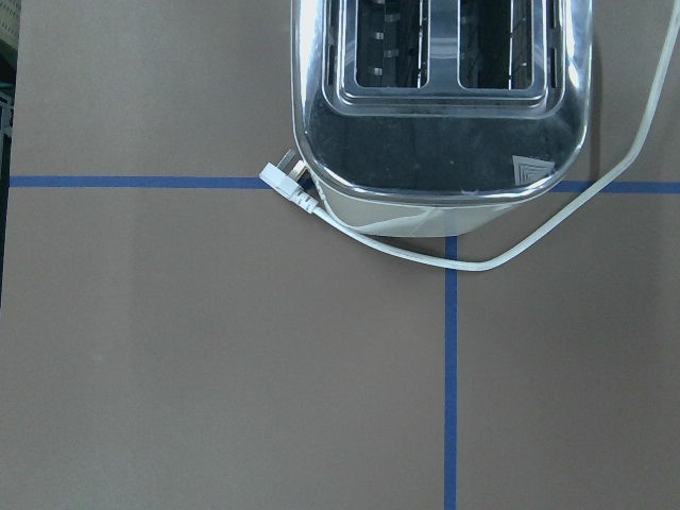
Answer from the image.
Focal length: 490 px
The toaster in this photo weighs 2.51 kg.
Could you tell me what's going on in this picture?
A toaster with a shiny metal top and a white base sits on a grey-brown surface marked with blue lines, with its white cord and plug lying loose beside it.

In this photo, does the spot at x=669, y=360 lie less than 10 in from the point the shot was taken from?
no

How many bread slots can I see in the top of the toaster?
Two slots

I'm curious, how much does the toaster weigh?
The toaster weighs 2.51 kg.

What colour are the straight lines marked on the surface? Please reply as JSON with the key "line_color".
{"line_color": "blue"}

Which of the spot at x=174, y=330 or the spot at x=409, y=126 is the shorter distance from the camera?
the spot at x=409, y=126

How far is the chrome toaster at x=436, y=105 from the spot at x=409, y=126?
approximately 0.7 in

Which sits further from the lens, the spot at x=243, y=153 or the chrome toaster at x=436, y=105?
the spot at x=243, y=153

